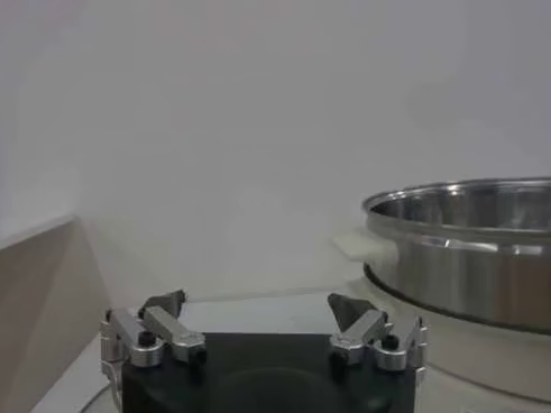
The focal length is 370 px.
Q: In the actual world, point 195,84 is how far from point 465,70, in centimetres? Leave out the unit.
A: 48.8
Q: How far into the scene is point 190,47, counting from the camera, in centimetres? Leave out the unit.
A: 66.6
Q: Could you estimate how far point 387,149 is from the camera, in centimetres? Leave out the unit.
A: 70.9
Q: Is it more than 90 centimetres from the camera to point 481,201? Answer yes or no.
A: no
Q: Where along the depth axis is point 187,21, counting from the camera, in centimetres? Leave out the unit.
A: 65.9
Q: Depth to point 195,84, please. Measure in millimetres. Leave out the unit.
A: 676
